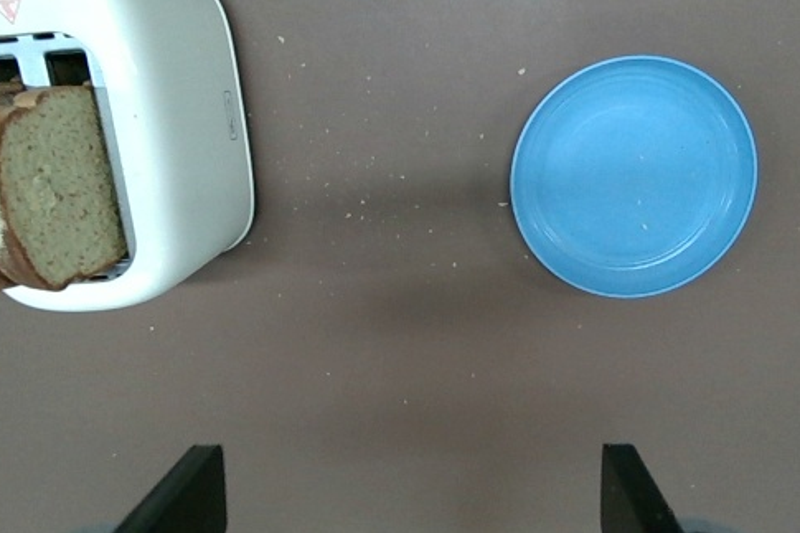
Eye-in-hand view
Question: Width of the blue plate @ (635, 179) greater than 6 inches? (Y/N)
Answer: Y

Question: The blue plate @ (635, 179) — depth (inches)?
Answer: ~21.0 inches

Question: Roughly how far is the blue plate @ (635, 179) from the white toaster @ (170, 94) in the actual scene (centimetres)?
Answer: ~35.9 centimetres

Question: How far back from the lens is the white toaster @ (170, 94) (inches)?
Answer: ~15.7 inches

